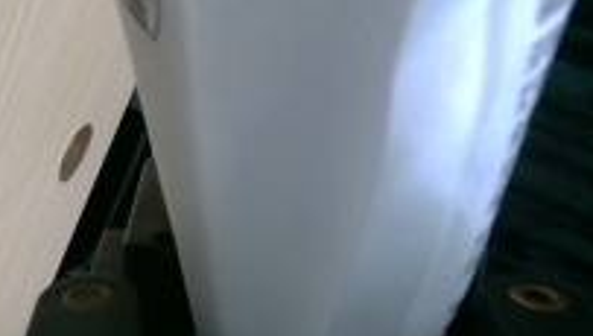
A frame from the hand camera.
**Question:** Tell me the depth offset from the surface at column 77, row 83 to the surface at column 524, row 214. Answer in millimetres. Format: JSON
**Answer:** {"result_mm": 1508}

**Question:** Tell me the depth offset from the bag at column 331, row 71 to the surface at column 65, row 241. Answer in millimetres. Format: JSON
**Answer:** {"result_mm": 484}

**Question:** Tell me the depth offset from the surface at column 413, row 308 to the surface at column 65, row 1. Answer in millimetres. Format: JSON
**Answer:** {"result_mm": 265}

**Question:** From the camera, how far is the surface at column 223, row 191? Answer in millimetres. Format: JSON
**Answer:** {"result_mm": 60}

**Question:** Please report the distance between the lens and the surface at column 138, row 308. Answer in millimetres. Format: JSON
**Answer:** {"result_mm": 70}

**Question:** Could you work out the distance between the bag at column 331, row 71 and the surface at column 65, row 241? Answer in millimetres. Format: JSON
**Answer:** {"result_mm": 530}

